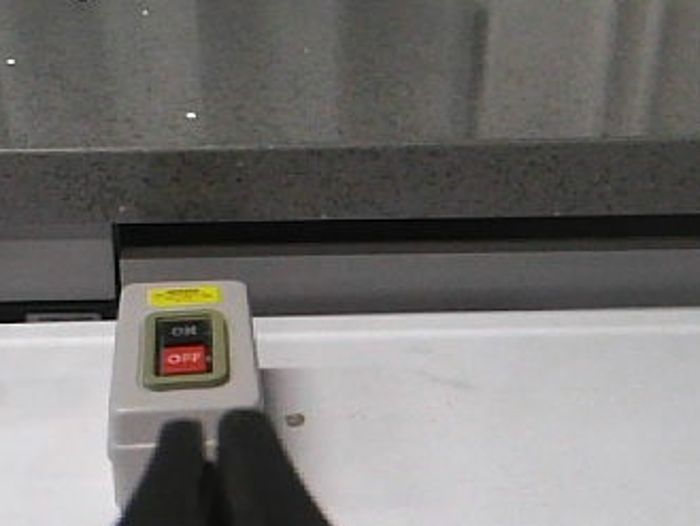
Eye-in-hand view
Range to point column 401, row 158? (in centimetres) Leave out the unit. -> 50.0
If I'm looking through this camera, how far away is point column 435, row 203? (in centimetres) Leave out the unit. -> 51.2
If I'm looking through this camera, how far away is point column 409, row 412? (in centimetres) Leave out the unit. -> 46.7
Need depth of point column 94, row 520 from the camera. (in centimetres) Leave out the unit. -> 39.4
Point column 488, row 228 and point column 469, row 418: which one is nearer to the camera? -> point column 469, row 418
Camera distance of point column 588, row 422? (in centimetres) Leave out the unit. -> 46.7
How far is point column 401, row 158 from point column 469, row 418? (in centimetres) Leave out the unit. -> 12.3
